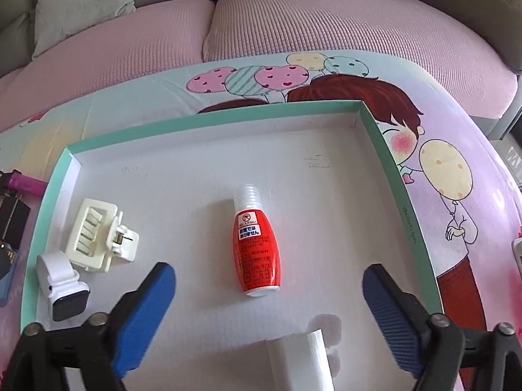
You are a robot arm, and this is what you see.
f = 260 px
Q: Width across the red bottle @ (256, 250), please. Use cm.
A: Best guess: 2.7 cm.
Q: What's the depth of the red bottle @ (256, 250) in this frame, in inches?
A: Roughly 6.1 in from the viewpoint.
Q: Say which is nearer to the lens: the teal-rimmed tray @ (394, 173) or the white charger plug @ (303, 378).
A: The nearer one is the white charger plug.
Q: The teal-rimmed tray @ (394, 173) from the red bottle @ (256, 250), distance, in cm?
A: About 11.1 cm.
